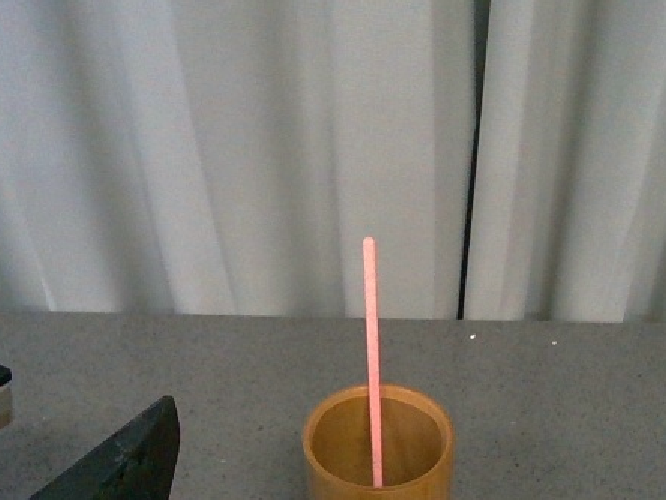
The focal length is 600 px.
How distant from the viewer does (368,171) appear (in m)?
0.56

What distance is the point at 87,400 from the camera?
546mm

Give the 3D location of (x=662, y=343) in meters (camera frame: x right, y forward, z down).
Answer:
(0.330, 0.575, 0.093)

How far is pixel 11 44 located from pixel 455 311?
49.8cm

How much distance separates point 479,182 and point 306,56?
197 mm

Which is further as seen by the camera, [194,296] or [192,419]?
[194,296]

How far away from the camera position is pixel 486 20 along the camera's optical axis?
520 mm

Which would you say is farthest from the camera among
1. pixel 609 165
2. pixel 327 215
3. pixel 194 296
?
pixel 194 296

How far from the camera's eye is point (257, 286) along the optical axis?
0.64 metres

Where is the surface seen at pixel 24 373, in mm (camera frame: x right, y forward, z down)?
(-299, 587, 120)

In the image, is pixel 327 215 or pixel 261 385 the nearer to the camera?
pixel 261 385

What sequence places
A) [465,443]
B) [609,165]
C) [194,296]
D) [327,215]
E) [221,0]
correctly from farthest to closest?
[194,296]
[327,215]
[609,165]
[221,0]
[465,443]

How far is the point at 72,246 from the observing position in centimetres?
65.5

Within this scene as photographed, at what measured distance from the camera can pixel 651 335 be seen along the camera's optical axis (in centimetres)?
58.8

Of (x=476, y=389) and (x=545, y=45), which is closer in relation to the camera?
(x=545, y=45)

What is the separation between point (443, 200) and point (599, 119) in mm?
159

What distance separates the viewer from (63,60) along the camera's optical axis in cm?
57.0

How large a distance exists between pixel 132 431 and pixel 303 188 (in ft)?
1.74

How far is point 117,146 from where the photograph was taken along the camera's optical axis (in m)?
0.62

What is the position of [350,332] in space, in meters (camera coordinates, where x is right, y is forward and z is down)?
(0.018, 0.617, 0.086)

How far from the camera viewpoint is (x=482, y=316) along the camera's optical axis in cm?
63.1

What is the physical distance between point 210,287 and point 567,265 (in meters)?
0.38

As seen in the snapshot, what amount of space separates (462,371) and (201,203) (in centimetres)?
30.0
